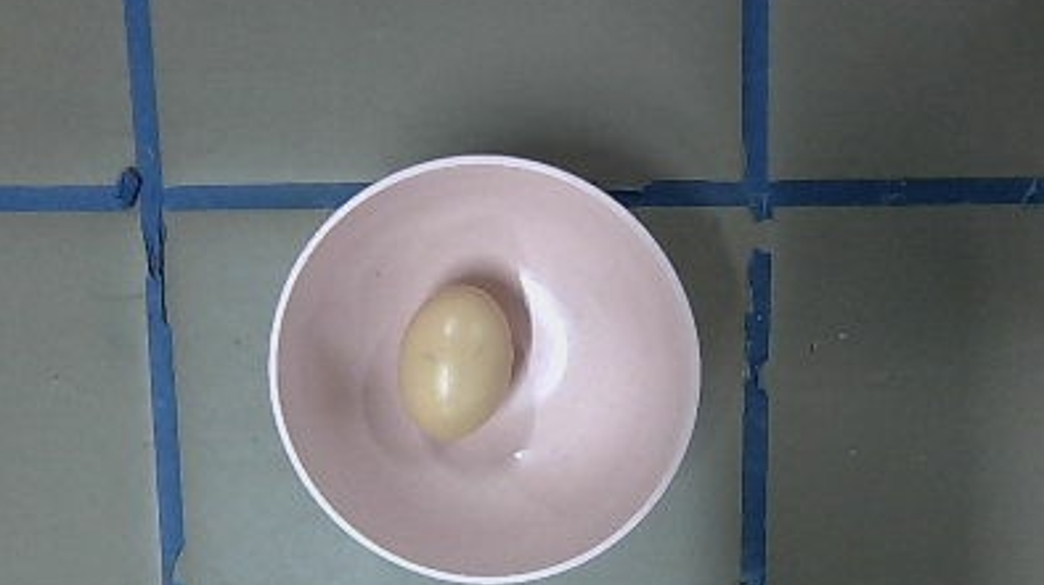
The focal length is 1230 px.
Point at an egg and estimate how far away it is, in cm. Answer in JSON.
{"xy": [451, 356], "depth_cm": 44.5}
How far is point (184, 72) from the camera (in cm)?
47.4
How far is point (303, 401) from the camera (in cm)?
43.3
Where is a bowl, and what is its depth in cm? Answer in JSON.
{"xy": [589, 435], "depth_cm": 47.0}
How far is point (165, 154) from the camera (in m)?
0.480
